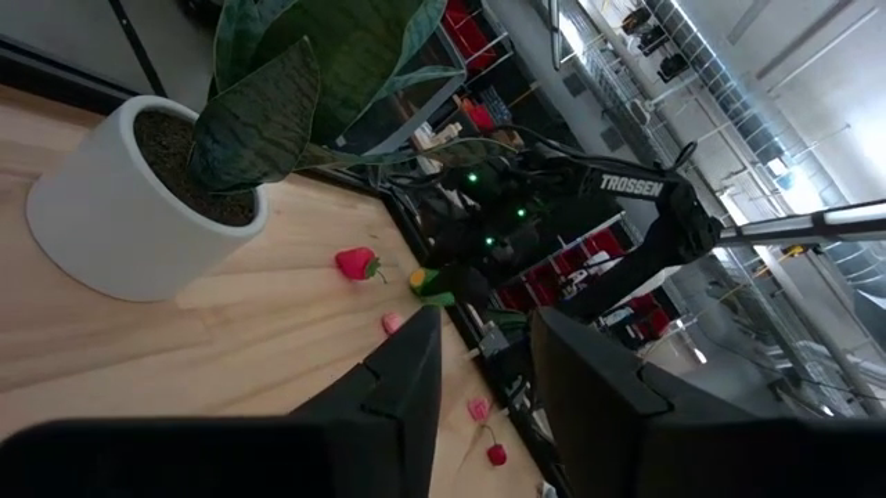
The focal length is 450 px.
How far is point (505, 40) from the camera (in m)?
4.740
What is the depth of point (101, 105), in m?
0.310
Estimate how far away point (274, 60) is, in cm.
18.4
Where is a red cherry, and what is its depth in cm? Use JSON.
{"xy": [496, 455], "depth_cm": 57.7}
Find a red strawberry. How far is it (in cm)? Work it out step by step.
Pixel: (357, 262)
Edge pixels: (340, 268), (378, 259)
Apparent size = √((378 - 340)² + (268 - 259)²) = 39 px
Real size ≈ 4.4 cm
Distance from the camera = focal length · real size / apparent size = 450 · 4.4 / 39 = 50.8 cm
